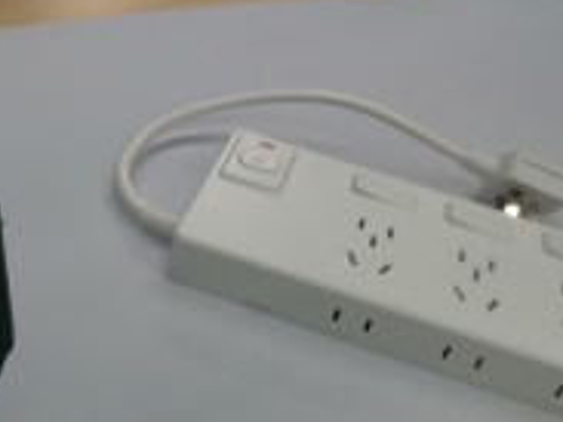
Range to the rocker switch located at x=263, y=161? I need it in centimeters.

30.5 cm

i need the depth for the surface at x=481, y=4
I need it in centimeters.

59.7 cm

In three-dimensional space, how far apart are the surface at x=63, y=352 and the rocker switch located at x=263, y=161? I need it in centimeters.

12.2 cm

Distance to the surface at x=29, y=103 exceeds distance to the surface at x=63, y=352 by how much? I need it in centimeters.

11.0 cm

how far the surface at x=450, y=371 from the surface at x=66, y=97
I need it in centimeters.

24.1 cm

